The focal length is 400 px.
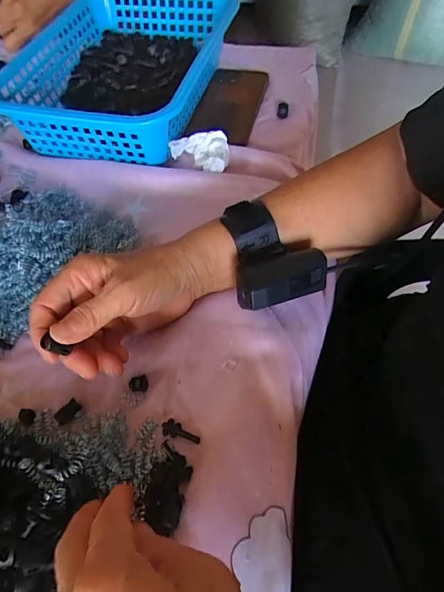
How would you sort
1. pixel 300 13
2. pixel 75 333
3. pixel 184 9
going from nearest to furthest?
pixel 75 333 → pixel 184 9 → pixel 300 13

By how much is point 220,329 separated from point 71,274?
0.403 ft

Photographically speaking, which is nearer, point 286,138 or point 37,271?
point 37,271

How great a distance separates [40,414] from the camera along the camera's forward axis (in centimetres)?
29.0

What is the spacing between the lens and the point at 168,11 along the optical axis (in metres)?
0.571

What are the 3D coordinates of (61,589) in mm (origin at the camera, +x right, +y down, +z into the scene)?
(-73, 133, 173)

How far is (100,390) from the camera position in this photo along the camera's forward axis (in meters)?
0.304

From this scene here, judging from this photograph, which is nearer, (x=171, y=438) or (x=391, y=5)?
(x=171, y=438)

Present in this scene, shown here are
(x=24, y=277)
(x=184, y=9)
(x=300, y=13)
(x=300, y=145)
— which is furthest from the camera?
(x=300, y=13)

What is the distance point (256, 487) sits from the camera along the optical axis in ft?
0.853

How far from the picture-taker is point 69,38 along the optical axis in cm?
51.8

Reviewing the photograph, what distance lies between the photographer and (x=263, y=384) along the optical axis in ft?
0.952

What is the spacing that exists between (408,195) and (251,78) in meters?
0.319

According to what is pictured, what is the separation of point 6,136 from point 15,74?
0.082m

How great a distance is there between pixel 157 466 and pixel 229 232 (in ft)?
0.591

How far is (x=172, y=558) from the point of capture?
0.561 feet

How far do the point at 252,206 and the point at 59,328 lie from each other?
6.91 inches

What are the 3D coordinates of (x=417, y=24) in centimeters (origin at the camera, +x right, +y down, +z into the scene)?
(62.5, -86.9, 136.5)

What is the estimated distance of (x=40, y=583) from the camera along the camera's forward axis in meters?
0.222

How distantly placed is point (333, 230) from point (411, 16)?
4.730ft

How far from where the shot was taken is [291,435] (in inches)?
10.86

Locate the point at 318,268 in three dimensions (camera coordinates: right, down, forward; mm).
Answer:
(72, -20, 310)

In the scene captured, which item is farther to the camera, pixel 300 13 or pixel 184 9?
pixel 300 13
